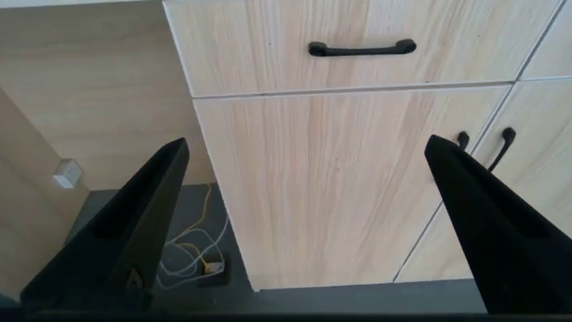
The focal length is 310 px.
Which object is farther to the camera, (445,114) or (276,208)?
(276,208)

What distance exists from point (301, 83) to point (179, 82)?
671mm

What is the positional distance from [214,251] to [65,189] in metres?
0.634

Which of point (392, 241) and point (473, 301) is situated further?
point (473, 301)

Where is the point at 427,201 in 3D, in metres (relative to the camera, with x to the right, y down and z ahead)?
(0.296, 0.085, 0.635)

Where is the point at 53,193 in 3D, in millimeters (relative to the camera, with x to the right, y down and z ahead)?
(-859, 119, 1128)

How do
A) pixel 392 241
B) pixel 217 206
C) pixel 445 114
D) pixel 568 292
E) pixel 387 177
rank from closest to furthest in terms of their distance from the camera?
pixel 568 292
pixel 445 114
pixel 387 177
pixel 392 241
pixel 217 206

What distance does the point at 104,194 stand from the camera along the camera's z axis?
130.2cm

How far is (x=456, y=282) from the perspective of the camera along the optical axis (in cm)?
102.4

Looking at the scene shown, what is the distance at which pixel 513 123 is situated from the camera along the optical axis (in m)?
0.489

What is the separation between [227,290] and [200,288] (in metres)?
0.098

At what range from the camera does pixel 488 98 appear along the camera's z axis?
44.5cm

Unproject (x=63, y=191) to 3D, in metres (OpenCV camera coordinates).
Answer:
(-0.855, 0.117, 1.173)

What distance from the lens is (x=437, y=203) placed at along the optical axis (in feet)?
2.108

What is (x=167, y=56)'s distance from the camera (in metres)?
0.891

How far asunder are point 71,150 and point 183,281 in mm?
652

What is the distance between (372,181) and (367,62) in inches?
10.10

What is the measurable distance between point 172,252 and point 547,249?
1221mm

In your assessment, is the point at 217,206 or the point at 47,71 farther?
the point at 217,206

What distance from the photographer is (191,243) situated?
116.4 cm

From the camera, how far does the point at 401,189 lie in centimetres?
59.7

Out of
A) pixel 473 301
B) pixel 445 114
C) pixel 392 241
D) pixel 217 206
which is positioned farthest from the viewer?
pixel 217 206

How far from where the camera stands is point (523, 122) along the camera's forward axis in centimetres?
49.0
